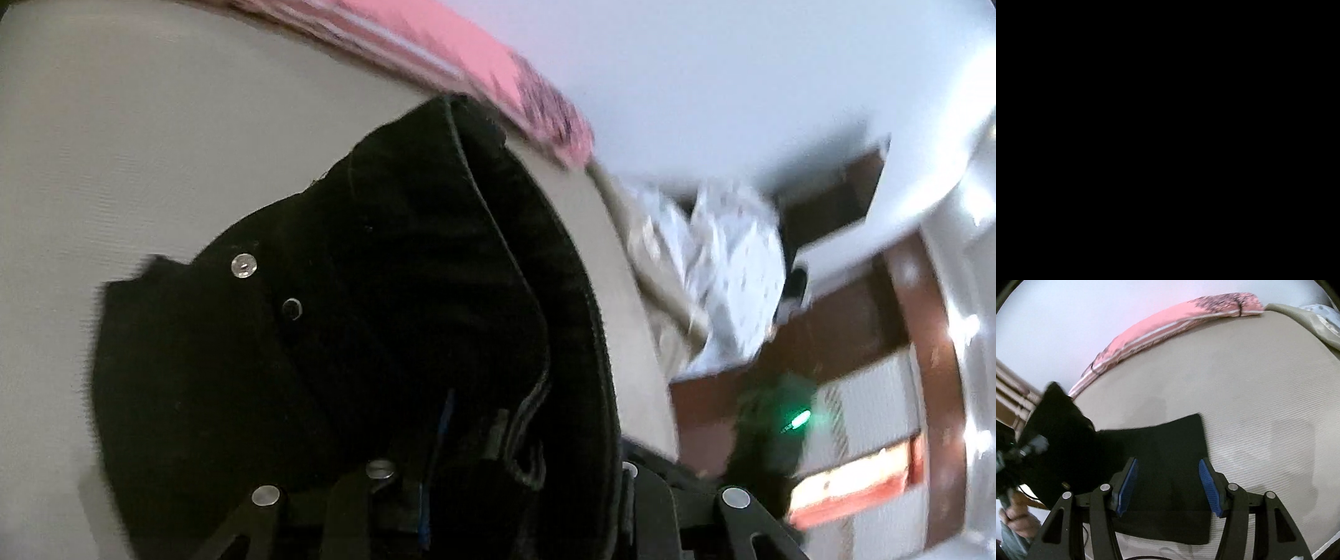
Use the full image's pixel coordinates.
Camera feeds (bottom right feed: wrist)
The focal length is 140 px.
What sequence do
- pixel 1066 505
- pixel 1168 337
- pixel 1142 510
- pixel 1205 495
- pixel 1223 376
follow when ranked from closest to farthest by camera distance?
1. pixel 1066 505
2. pixel 1205 495
3. pixel 1142 510
4. pixel 1223 376
5. pixel 1168 337

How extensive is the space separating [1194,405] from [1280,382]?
6.65 inches

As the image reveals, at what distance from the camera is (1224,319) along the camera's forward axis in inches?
12.66

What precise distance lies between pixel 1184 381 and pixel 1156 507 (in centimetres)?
24.4

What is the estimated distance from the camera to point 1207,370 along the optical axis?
26.3 centimetres

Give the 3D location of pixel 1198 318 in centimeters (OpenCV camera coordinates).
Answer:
(9.0, -30.1, 31.4)

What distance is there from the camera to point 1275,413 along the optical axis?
160 mm

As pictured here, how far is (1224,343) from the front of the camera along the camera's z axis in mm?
277

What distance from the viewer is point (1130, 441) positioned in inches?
10.47

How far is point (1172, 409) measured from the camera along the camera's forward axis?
0.261 metres

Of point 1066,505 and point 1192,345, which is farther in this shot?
point 1192,345

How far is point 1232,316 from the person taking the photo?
30.1cm

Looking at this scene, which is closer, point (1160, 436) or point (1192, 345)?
point (1160, 436)

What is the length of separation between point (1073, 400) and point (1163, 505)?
697 millimetres

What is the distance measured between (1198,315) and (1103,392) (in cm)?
40.2

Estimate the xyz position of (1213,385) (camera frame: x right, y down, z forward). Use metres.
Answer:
(0.085, -0.066, 0.240)

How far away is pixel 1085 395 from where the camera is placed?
1.719 ft
